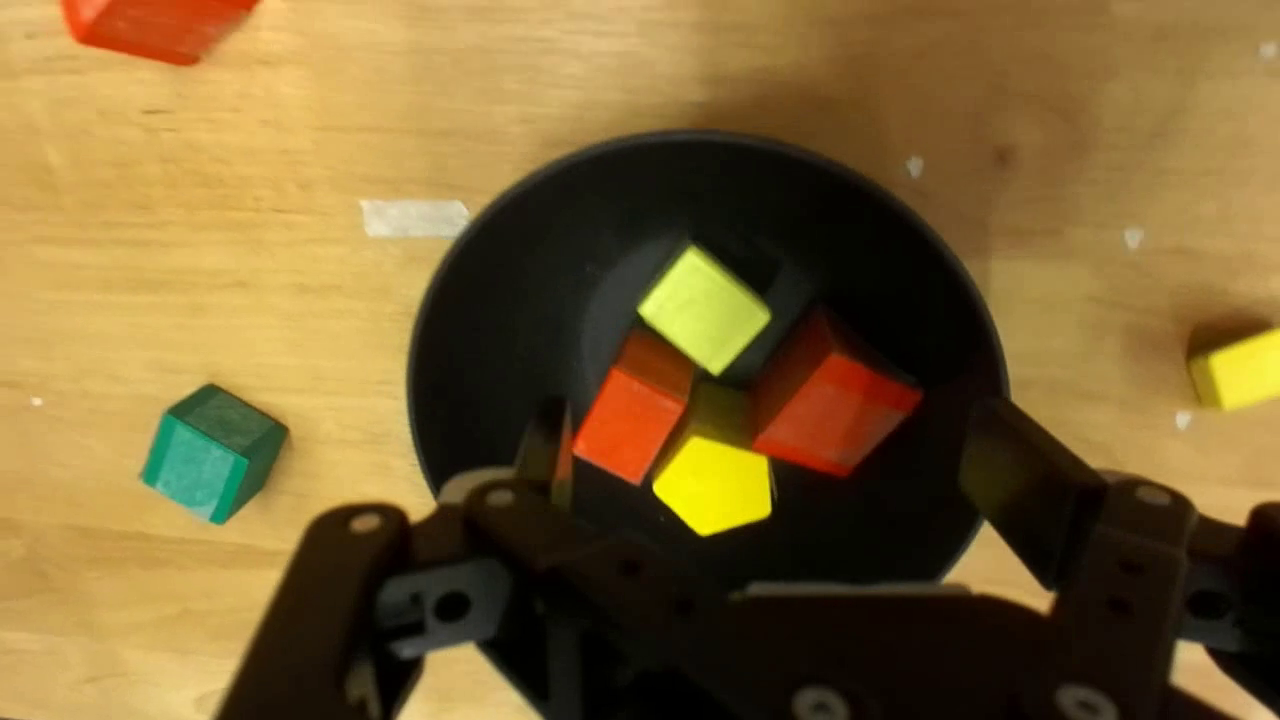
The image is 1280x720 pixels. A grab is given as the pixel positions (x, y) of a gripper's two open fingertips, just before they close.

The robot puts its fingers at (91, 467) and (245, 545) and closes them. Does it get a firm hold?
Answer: No

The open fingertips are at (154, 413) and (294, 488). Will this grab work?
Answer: Yes

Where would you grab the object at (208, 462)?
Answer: [[146, 399], [306, 490]]

